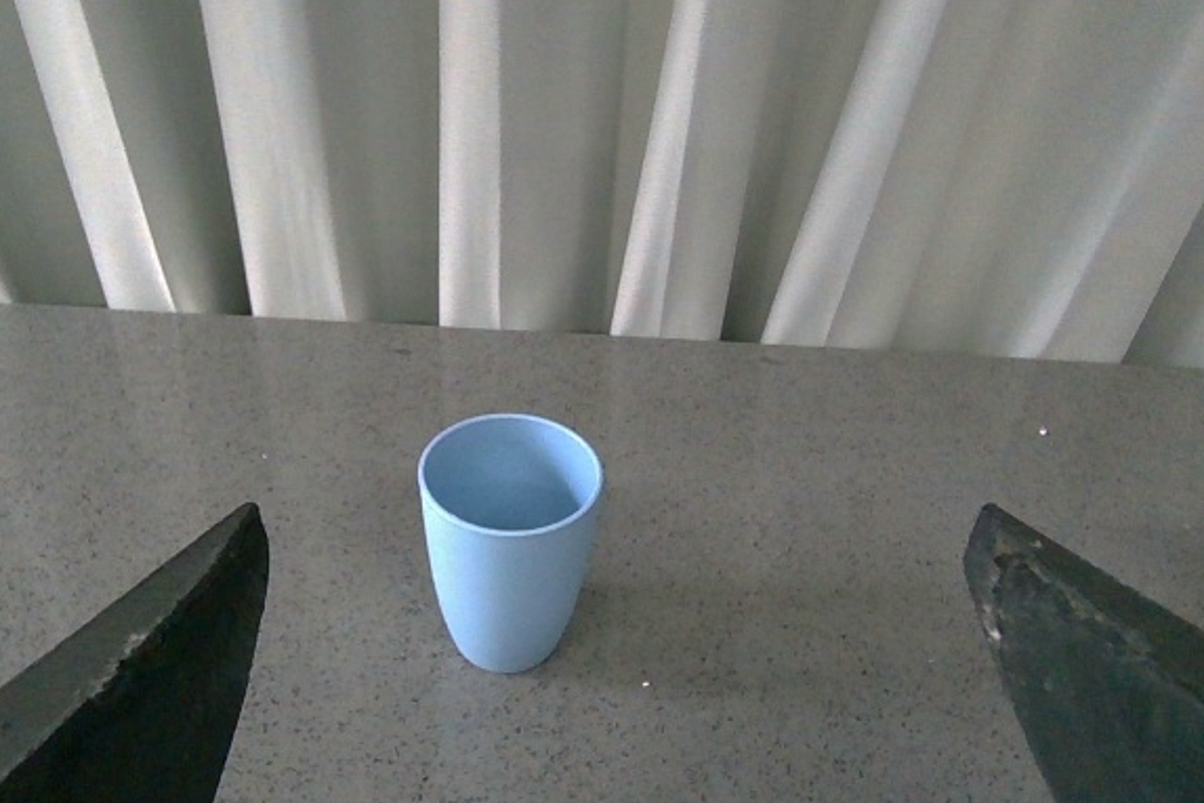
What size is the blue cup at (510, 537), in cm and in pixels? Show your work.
Physical size: about 12.0 cm
Opposite edges: (510, 415), (510, 673)
Size in the image = 673 - 415 = 258 px
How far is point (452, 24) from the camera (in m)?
0.527
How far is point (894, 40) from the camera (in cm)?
51.3
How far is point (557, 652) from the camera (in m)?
0.406
